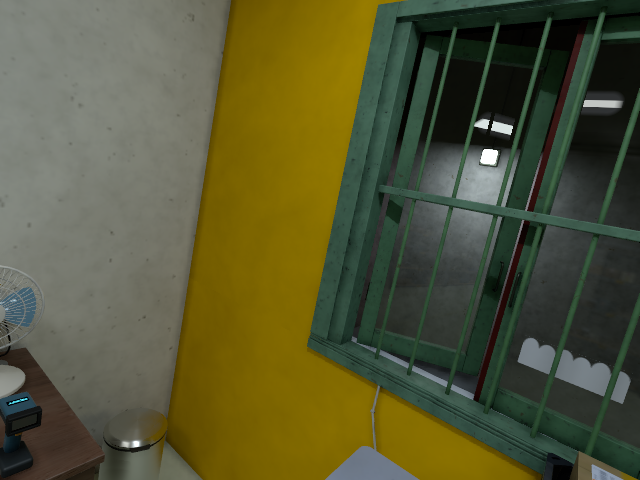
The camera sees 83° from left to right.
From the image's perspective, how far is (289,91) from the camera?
1455mm

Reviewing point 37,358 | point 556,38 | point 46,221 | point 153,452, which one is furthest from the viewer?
point 556,38

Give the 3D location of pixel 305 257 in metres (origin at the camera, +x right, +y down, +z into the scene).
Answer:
(-0.057, 0.068, 1.404)

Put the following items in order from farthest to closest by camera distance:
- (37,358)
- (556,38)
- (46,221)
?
1. (556,38)
2. (37,358)
3. (46,221)

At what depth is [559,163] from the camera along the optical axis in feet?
3.101

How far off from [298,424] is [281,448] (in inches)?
6.10

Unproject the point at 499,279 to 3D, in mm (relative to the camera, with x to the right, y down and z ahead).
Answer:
(606, 133, 1216)

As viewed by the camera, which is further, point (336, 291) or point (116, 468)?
point (116, 468)

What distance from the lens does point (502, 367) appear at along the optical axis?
1.070 meters

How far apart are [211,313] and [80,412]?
685 millimetres

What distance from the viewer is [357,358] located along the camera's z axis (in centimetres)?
125.8

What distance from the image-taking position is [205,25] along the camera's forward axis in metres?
1.602

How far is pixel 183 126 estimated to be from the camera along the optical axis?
163.7cm

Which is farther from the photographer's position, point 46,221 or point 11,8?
point 46,221

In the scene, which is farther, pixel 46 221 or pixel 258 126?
pixel 258 126

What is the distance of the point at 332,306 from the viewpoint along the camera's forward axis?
1.316 meters

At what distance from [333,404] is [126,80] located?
1.472 m

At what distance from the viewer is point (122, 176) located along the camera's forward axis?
1.484 meters

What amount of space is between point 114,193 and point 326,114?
0.919 metres

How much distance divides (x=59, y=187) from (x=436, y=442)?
5.109 ft

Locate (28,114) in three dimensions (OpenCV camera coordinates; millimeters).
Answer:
(-972, -419, 1201)

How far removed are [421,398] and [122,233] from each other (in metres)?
1.339

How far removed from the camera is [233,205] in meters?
1.656
